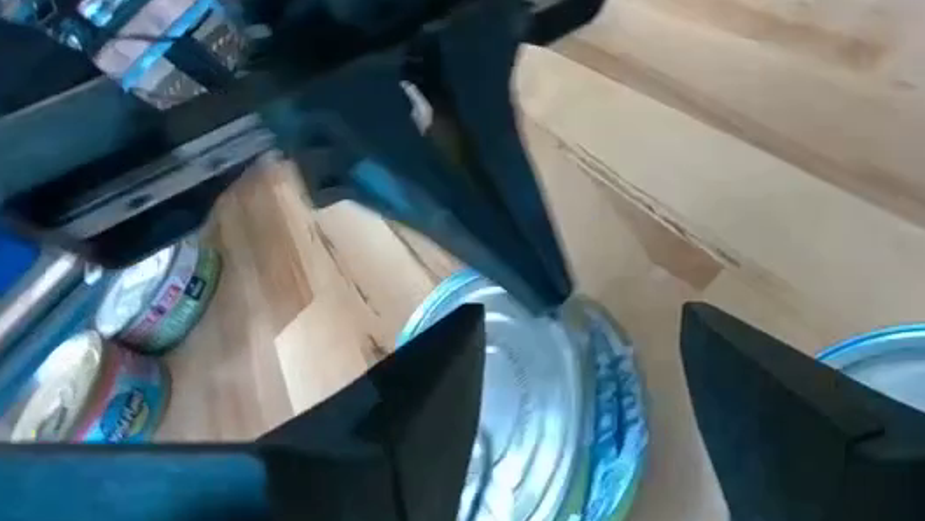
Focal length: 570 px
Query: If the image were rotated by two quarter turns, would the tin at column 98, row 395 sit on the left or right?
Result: right
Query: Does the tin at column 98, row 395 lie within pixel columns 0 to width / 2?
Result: yes
